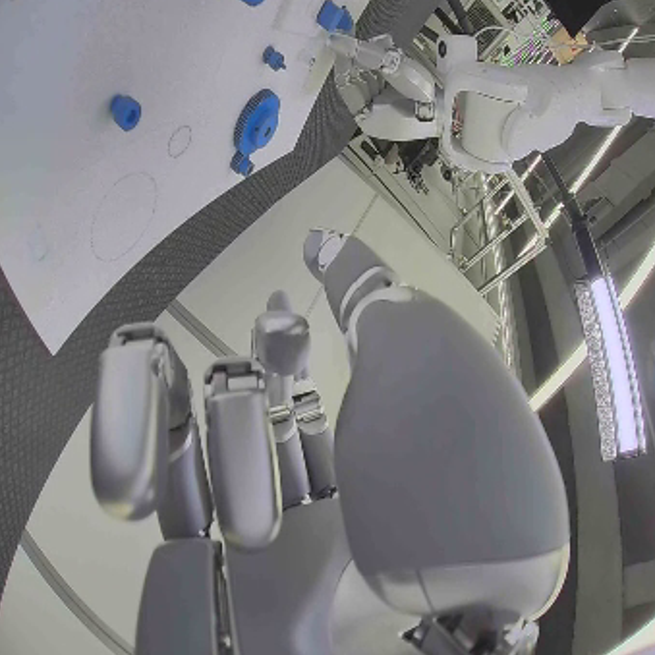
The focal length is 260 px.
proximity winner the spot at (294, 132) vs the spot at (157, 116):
the spot at (157, 116)
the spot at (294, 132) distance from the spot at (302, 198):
79.2 centimetres
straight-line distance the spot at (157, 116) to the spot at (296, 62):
16.7 centimetres
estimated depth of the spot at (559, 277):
186.9 centimetres
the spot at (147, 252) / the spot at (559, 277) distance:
292.9 centimetres
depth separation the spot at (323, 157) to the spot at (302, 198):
50.7 centimetres
